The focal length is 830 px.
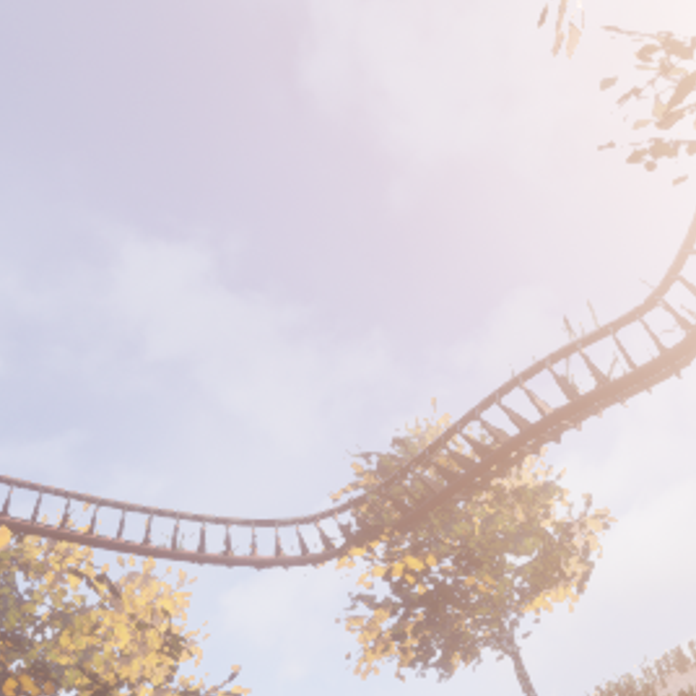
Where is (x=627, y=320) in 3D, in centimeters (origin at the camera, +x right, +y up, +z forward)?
(705, 64, 1988)

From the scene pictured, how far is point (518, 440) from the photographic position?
2184cm

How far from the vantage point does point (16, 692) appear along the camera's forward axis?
967 inches

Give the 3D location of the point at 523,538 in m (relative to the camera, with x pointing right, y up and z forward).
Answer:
(5.42, -5.77, 24.21)

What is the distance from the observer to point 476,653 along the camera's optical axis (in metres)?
30.1

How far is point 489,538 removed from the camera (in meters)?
26.3

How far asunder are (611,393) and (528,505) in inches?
299

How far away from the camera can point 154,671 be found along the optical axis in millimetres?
28668

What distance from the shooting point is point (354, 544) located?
27.9 m

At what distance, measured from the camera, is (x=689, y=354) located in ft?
67.2

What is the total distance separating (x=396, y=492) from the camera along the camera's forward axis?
95.8 ft

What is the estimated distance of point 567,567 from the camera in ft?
82.3

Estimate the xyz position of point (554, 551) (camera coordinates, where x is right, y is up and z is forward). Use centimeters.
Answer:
(666, -646, 2527)
